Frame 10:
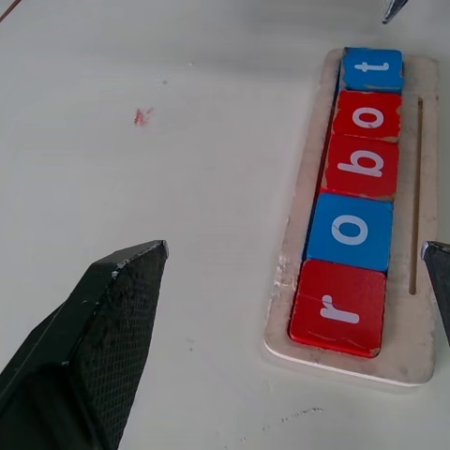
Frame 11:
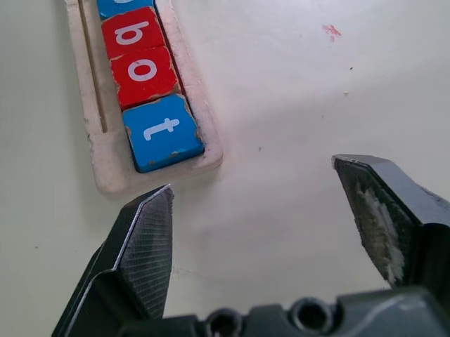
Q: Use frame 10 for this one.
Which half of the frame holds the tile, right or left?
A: Right
